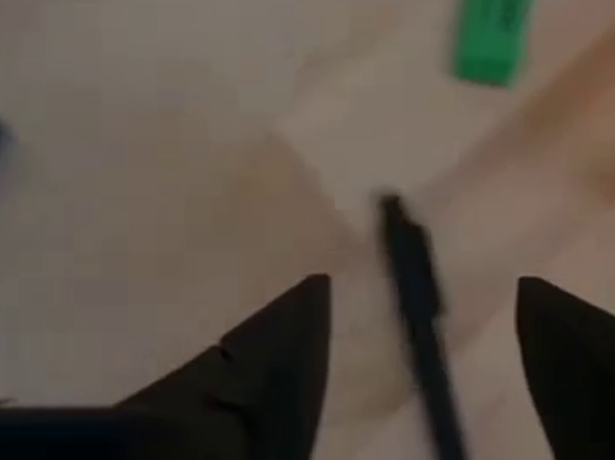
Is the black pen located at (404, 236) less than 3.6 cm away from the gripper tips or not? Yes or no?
no
